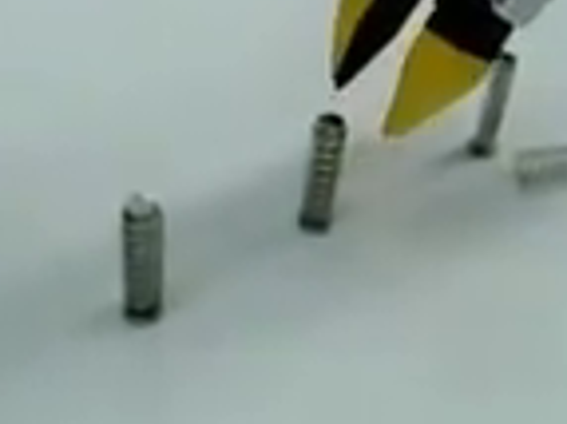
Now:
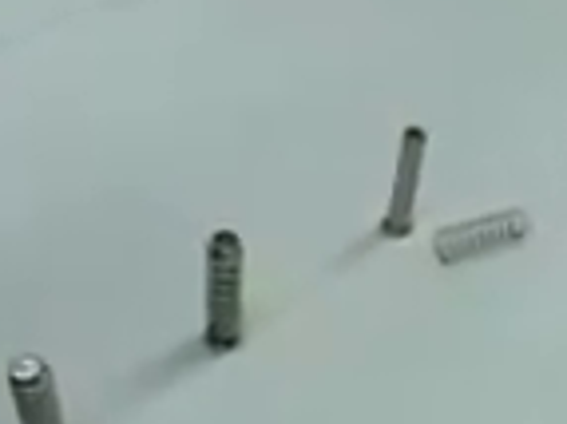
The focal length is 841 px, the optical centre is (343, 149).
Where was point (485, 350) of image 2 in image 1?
[560, 262]
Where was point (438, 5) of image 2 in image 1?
out of view
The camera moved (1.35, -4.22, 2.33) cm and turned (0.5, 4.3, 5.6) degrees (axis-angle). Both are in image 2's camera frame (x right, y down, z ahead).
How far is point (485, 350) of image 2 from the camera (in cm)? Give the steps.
In image 1: (560, 262)
Lens distortion: too large to triangulate
Depth: about 36.1 cm
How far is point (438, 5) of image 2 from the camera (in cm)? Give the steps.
In image 1: out of view, so can't triangulate
Depth: about 64.0 cm
